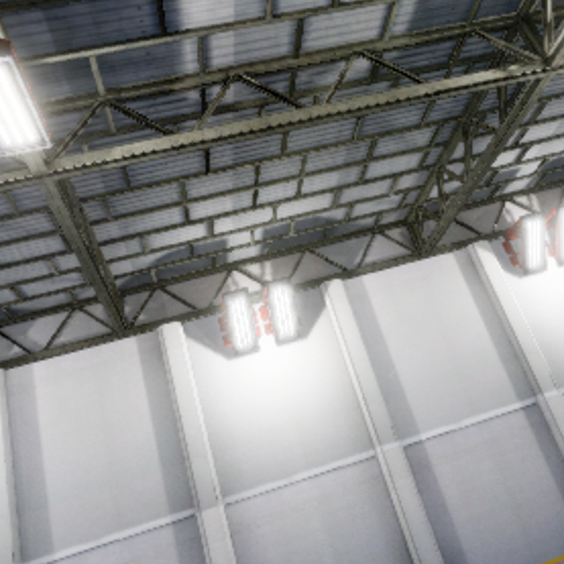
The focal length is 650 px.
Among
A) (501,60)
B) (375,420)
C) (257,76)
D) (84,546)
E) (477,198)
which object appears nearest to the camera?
(257,76)

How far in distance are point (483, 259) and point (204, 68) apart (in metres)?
10.1

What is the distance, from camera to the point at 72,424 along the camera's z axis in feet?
48.5

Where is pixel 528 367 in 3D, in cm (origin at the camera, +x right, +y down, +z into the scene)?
(576, 187, 1568)

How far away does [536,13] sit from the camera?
32.5ft

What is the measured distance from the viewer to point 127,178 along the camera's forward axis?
11.1m

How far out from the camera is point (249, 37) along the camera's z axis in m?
8.66

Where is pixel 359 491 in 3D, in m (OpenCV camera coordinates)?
(1.66, 4.30, 14.73)

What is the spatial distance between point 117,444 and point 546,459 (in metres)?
9.43

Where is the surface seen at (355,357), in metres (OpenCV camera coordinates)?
(1.70, 1.61, 15.45)

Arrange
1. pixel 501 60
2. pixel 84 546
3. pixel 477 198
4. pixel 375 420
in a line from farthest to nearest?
pixel 477 198 → pixel 375 420 → pixel 84 546 → pixel 501 60

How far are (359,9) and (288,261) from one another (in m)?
8.43

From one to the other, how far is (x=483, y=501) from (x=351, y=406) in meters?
3.37

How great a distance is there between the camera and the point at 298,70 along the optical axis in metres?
9.68

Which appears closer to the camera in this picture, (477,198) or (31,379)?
(31,379)

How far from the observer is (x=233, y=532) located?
1430 cm

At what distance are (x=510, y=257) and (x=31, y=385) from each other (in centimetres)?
1192

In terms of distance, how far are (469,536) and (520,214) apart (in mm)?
7962

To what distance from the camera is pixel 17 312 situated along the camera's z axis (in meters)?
15.3

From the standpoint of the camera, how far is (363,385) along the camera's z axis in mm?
15251

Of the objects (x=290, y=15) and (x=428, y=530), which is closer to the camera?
(x=290, y=15)

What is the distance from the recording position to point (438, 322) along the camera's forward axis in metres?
16.1

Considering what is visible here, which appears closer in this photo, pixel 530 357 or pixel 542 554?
pixel 542 554
